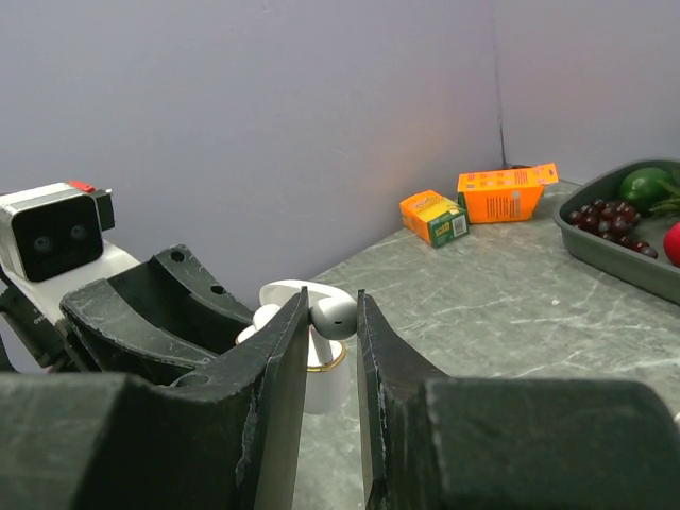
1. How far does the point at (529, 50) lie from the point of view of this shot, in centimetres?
77 centimetres
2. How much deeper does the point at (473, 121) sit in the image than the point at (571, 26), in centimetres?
18 centimetres
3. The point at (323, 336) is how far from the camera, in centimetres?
14 centimetres
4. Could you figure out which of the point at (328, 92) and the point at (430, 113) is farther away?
the point at (430, 113)
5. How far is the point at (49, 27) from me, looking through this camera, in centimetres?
48 centimetres
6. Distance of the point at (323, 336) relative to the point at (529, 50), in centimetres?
82 centimetres
